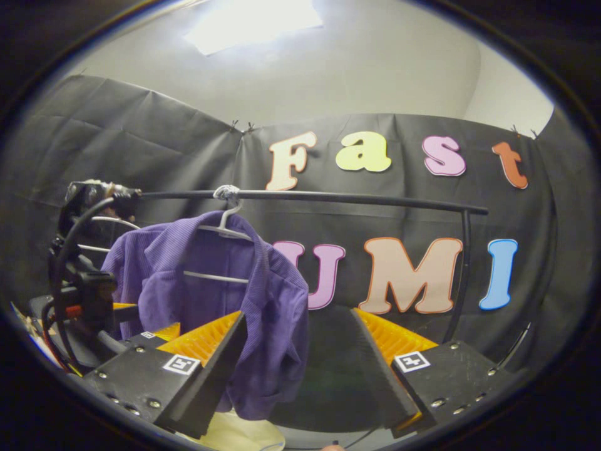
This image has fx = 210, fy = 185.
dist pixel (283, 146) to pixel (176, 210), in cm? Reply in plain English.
The direct distance between pixel (283, 146) and pixel (176, 210) works out to 66.6 cm.
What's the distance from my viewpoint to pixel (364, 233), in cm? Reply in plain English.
The distance between the lens and pixel (364, 233) is 66.3 cm.
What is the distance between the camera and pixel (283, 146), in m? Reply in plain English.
Along the camera's viewing axis, pixel (283, 146) is 1.013 m out.
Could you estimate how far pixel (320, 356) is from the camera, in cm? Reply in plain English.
Pixel (320, 356) lies at roughly 58.6 cm from the camera.
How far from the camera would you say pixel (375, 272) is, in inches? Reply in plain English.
The depth of pixel (375, 272) is 23.6 in.
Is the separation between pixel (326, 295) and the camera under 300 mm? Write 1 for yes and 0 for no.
0
